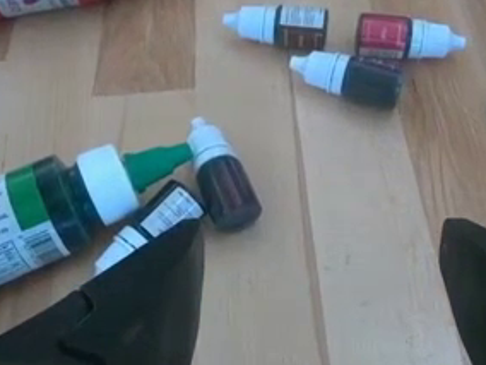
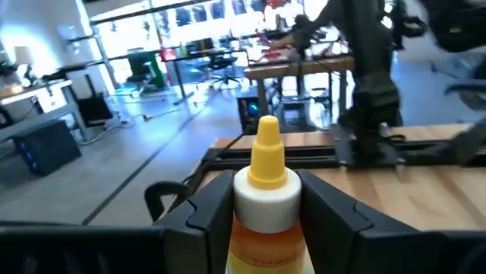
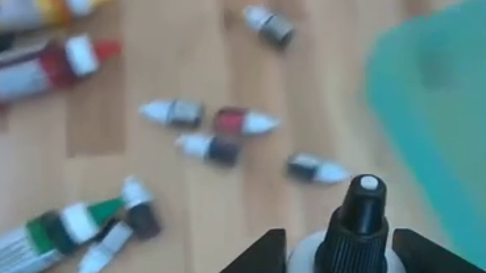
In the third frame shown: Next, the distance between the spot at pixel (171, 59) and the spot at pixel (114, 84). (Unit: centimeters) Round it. Straight line: 5 cm.
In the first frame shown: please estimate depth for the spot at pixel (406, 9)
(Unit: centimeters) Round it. Its depth is about 27 cm.
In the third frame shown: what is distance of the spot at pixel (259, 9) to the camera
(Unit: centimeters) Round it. Estimated at 40 cm.
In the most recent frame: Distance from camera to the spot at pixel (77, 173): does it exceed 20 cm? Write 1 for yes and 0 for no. 1
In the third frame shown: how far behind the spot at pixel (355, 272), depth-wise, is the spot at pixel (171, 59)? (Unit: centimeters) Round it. 31 cm.
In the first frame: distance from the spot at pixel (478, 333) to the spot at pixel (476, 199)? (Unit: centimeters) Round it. Around 13 cm, point to point.
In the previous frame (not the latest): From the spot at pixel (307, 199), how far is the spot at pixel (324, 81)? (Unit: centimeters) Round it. Just about 313 cm.
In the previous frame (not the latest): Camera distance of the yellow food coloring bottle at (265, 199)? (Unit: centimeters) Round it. It's roughly 9 cm from the lens.
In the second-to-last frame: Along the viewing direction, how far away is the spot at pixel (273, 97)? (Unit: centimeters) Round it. Around 282 cm.
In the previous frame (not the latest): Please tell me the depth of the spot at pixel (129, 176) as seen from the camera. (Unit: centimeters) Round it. About 226 cm.
